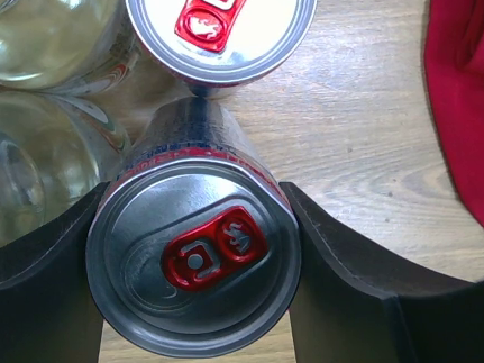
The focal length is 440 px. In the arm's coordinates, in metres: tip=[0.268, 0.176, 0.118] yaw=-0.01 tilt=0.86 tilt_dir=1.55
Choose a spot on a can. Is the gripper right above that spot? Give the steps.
Can: pixel (194, 243)
Where the gripper would land: (198, 194)
Offset right in the picture: about 0.001 m
Offset up in the picture: about -0.006 m
Picture right, in the arm's axes = (cos(yaw), sin(yaw)) = (cos(-0.01), sin(-0.01)) = (1.000, -0.010)
Picture up, in the arm's axes = (-sin(yaw), cos(yaw)) = (0.010, 1.000)
Move = offset right * picture right + offset up * picture up = 0.001 * (1.000, -0.010) + (-0.006) * (0.010, 1.000) = (0.001, -0.006) m
New position = tip + move = (0.268, 0.176) + (0.001, -0.006) = (0.269, 0.170) m
Length of the move = sqrt(0.001^2 + (-0.006)^2) = 0.006 m
Lined up (within 0.02 m)? 0.006 < 0.02, so yes
